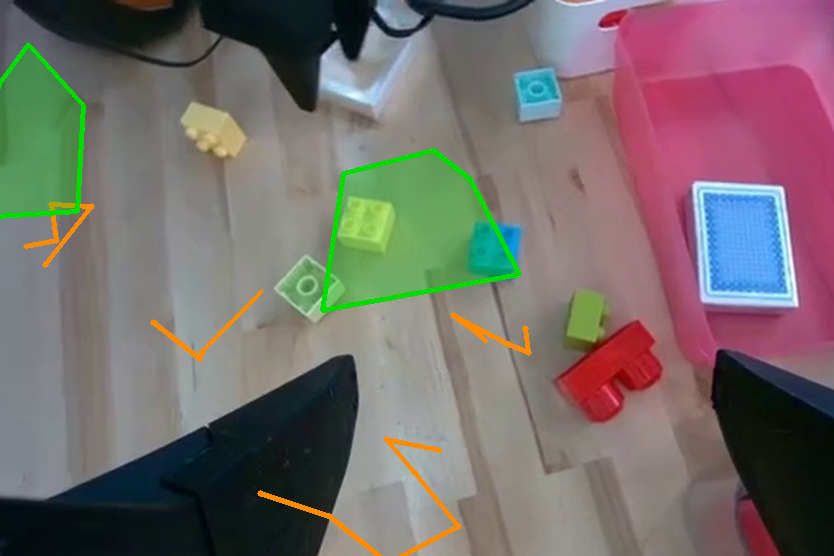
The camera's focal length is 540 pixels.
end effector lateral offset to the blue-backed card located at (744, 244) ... Right 16 centimetres
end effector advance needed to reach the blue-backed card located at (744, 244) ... 26 centimetres
